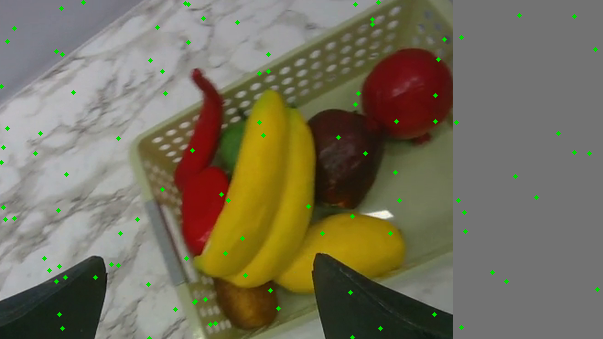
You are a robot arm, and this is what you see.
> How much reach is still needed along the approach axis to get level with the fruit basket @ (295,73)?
Roughly 23.6 centimeters ahead of the tips.
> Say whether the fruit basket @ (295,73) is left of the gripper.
No
